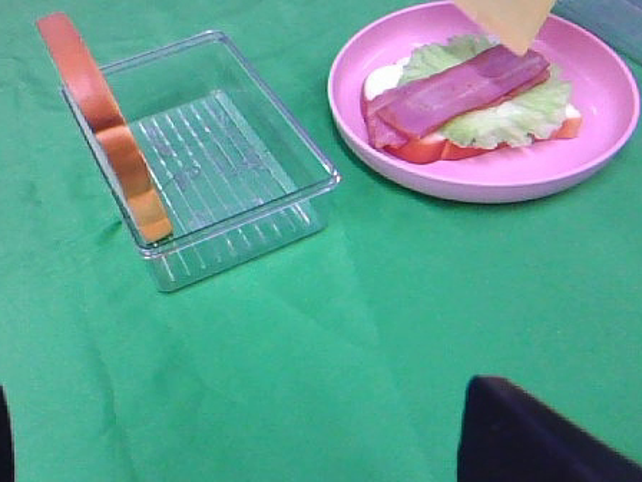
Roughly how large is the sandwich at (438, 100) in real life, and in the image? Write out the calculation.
Actual size ≈ 14.1 cm
Opposite edges: (364, 115), (562, 77)
Apparent size = √((562 - 364)² + (115 - 77)²) = 202 px
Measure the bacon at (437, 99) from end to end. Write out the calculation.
Actual size ≈ 13.0 cm
Opposite edges: (369, 128), (544, 56)
Apparent size = √((544 - 369)² + (128 - 56)²) = 189 px
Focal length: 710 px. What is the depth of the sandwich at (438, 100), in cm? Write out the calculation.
Distance = focal length × actual size / apparent size = 710 × 14.1 / 202 = 49.6 cm
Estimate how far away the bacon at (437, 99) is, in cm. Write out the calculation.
Distance = focal length × actual size / apparent size = 710 × 13.0 / 189 = 48.8 cm
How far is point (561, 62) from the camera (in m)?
0.54
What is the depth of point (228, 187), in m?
0.50
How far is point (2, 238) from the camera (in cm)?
49.0
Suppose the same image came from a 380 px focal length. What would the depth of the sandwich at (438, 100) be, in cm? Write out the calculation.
Distance = focal length × actual size / apparent size = 380 × 14.1 / 202 = 26.5 cm
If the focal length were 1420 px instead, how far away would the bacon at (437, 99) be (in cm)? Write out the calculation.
Distance = focal length × actual size / apparent size = 1420 × 13.0 / 189 = 97.7 cm
